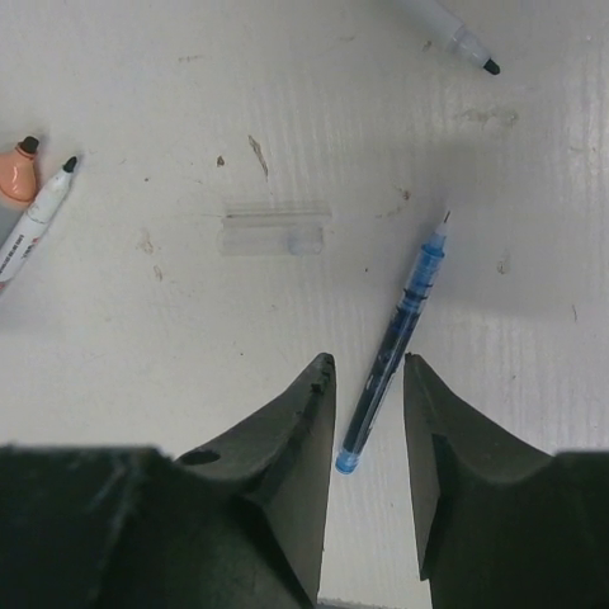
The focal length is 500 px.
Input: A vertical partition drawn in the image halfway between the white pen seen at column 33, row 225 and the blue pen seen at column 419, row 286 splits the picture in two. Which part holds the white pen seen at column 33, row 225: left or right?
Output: left
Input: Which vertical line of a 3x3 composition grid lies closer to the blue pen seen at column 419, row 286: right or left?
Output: right
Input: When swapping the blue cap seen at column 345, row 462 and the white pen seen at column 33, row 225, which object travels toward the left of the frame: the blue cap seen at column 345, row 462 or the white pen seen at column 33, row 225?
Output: the blue cap
